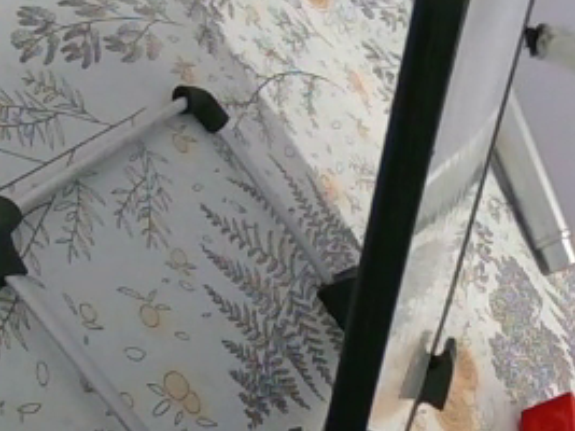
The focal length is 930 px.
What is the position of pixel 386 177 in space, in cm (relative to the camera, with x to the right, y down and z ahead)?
(1.2, -0.4, 10.8)

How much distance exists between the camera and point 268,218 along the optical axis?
15.28 inches

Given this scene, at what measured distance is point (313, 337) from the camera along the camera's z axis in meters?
0.37

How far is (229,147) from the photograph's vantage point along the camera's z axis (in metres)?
0.39

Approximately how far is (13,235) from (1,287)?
0.02 meters

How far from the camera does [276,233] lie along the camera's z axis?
38.8cm

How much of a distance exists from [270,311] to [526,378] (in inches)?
9.92

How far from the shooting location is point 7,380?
0.24 m

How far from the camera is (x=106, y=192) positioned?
1.022 ft

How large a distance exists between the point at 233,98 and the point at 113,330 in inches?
6.39

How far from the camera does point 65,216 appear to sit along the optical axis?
0.950 ft

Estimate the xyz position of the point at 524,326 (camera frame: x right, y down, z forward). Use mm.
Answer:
(154, 72, 590)

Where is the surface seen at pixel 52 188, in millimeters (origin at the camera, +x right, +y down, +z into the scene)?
(-71, -7, 292)

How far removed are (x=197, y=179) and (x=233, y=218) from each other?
0.02 metres

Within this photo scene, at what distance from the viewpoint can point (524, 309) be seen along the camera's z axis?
60.6cm

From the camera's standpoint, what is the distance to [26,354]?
0.25 meters
